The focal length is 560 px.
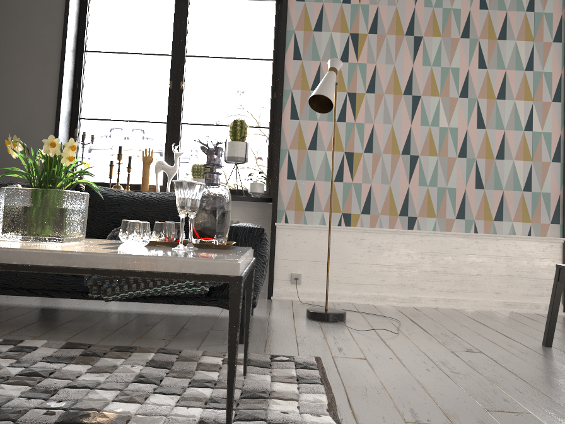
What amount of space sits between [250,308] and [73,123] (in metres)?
3.18

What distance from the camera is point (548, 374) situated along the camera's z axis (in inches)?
101

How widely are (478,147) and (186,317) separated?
2.67m

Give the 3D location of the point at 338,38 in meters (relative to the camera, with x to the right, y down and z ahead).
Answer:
(0.46, -1.42, 4.49)

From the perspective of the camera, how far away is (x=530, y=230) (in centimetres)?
447

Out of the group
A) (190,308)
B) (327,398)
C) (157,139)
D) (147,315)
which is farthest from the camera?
(157,139)

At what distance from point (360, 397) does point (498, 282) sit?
2790 mm

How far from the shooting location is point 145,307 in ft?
12.2

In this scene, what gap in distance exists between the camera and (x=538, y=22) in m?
4.50

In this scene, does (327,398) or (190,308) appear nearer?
(327,398)

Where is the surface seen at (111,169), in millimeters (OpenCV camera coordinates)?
(-1420, -354, 4609)

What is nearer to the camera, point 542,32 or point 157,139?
point 542,32

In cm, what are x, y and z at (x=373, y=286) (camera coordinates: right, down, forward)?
(72, 58, 446)

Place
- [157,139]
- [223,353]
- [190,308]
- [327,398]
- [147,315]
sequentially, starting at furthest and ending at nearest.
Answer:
[157,139] → [190,308] → [147,315] → [223,353] → [327,398]

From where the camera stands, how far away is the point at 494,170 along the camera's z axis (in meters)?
4.48

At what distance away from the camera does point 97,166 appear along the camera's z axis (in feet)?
116

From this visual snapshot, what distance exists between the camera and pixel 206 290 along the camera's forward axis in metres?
2.75

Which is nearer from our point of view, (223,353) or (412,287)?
(223,353)

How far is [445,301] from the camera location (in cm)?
444

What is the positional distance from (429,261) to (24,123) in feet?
11.3

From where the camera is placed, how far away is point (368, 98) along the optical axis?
449 cm

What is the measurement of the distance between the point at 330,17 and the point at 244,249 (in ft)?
10.0

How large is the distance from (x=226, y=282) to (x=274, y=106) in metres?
3.36
